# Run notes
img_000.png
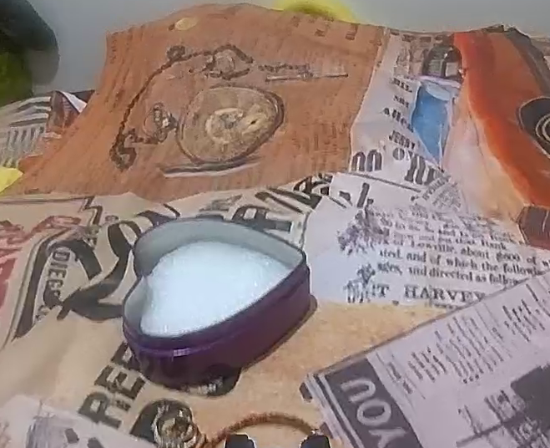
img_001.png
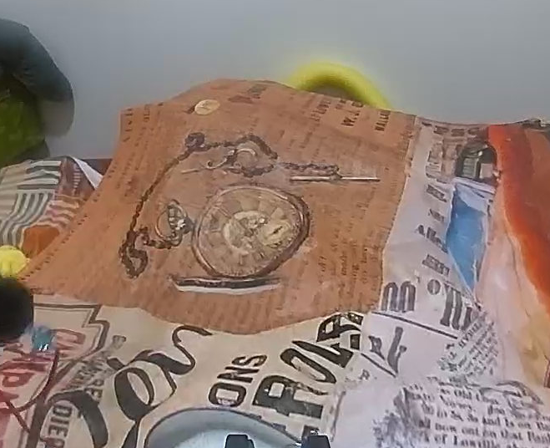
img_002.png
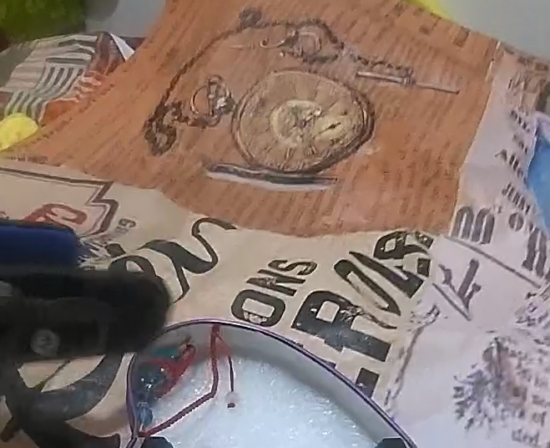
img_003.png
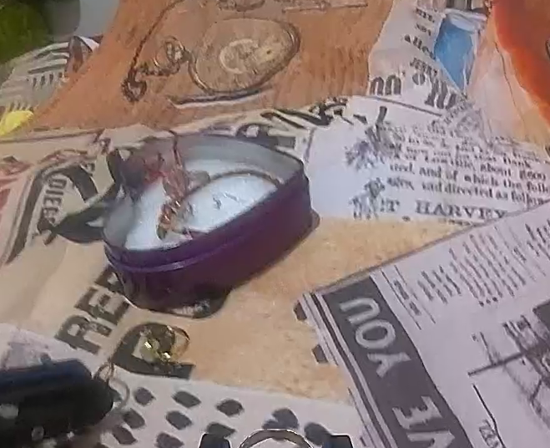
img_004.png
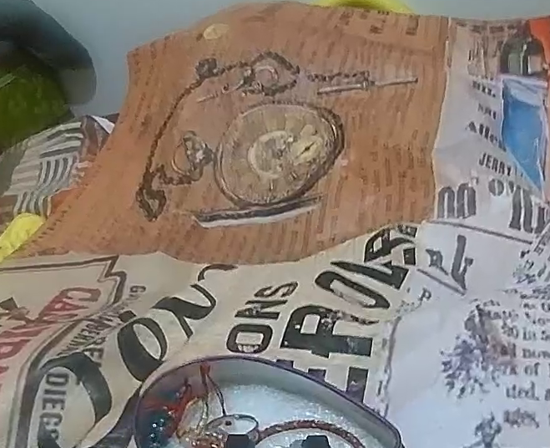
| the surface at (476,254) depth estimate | 0.318 m. |
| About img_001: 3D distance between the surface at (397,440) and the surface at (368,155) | 0.467 m. |
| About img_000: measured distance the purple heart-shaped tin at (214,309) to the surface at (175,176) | 0.334 m. |
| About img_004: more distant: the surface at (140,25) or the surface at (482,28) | The surface at (140,25). |
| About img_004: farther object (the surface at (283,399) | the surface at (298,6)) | The surface at (298,6). |
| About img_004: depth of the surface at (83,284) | 0.421 m. |
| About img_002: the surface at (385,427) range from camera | 0.150 m. |
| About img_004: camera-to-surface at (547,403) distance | 0.171 m. |
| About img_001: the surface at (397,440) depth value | 0.256 m. |
